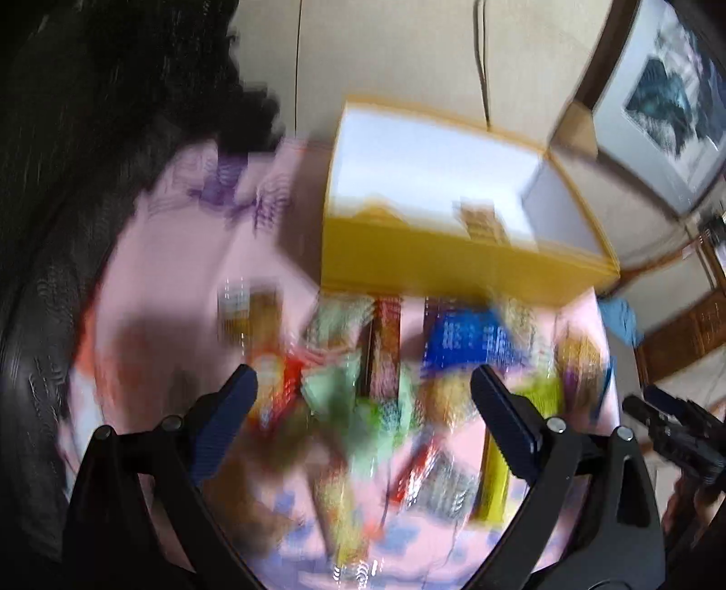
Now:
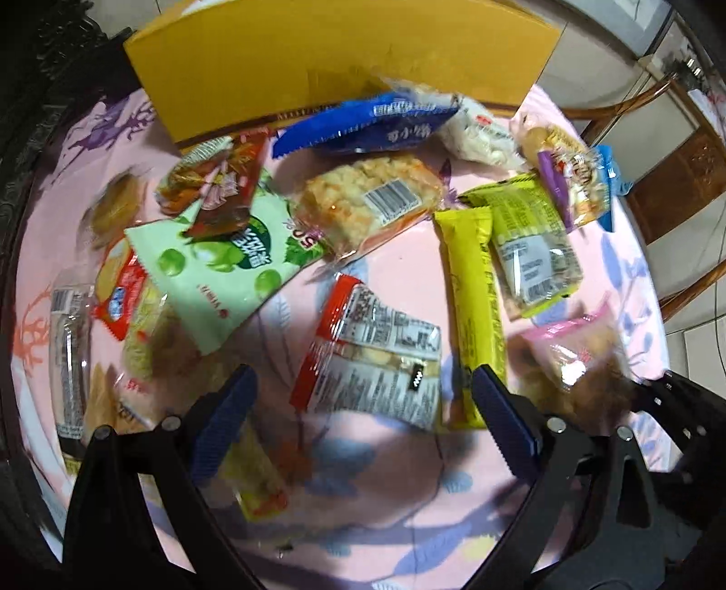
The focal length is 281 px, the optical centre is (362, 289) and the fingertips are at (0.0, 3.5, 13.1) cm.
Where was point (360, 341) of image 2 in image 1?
[439, 479]
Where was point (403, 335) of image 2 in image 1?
[461, 480]
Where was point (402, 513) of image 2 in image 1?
[422, 572]
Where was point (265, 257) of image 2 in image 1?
[397, 423]
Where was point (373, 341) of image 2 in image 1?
[445, 480]
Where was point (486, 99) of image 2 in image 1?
[545, 300]
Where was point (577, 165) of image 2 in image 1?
[588, 372]
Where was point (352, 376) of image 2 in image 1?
[429, 495]
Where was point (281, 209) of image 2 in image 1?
[407, 388]
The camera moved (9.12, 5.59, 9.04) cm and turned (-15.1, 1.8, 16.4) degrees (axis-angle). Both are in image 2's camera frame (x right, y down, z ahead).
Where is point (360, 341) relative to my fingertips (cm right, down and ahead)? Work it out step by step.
In image 1: (439, 479)
Lens distortion: too large to triangulate
Depth ≈ 12.8 cm
Right of the camera = (x - centre x) × depth / focal length = (360 - 362) × 12.8 / 281 = -0.1 cm
Down from the camera = (y - centre y) × depth / focal length = (341 - 289) × 12.8 / 281 = 2.4 cm
Offset = (right, down, depth) - fingertips = (-0.1, 2.4, 12.8) - (0.0, 3.5, 13.1) = (-0.1, -1.1, -0.3) cm
Between the fingers? maybe
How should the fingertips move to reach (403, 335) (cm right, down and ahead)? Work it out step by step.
In image 1: (461, 480)
Lens distortion: too large to triangulate
Depth ≈ 12.2 cm
Right of the camera = (x - centre x) × depth / focal length = (403 - 362) × 12.2 / 281 = 1.8 cm
Down from the camera = (y - centre y) × depth / focal length = (335 - 289) × 12.2 / 281 = 2.0 cm
Offset = (right, down, depth) - fingertips = (1.8, 2.0, 12.2) - (0.0, 3.5, 13.1) = (1.8, -1.5, -0.9) cm
Between the fingers? maybe
